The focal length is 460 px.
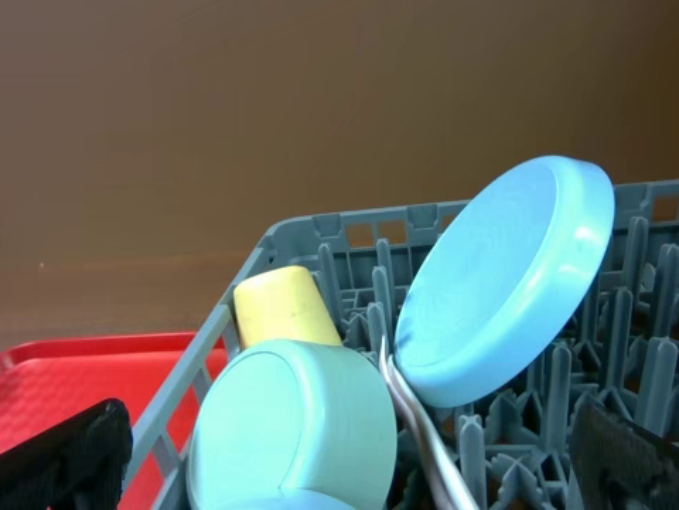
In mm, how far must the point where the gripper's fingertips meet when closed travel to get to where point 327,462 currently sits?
114

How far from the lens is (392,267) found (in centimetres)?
46.7

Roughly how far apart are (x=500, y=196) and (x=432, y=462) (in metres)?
0.178

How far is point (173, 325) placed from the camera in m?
0.518

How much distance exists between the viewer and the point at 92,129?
63.8 cm

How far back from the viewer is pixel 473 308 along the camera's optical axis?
25.6 cm

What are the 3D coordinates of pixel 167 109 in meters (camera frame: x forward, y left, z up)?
(0.612, 0.228, 0.193)

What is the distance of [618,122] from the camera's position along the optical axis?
0.544 meters

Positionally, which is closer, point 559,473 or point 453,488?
point 453,488

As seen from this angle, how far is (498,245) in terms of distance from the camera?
0.884 feet

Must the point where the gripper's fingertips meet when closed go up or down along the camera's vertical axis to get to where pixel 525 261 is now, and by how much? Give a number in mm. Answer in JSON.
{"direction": "up", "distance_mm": 31}

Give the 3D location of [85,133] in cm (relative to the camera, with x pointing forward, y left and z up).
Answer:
(64.3, 35.3, 16.9)

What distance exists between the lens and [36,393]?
435mm

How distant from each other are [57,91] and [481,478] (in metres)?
0.687

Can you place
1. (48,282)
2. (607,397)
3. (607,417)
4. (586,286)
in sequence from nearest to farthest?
(607,417)
(586,286)
(607,397)
(48,282)

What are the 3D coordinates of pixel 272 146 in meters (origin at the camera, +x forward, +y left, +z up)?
(0.614, 0.089, 0.144)

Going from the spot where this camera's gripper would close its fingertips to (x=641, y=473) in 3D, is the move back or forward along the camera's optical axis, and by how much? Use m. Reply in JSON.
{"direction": "back", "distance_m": 0.023}

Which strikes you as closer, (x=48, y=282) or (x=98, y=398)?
(x=98, y=398)

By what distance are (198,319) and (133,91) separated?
321mm

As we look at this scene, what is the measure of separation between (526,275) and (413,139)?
39.6cm

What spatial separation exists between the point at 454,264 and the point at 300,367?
147 millimetres

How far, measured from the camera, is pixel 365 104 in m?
0.574

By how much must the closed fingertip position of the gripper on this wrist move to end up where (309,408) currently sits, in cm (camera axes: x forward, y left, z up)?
(11.0, 1.6, -3.4)

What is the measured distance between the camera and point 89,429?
81mm

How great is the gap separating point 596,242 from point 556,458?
0.447 feet

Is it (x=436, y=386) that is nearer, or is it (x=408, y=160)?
(x=436, y=386)

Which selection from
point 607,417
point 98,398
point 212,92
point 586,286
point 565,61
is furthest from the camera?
point 212,92
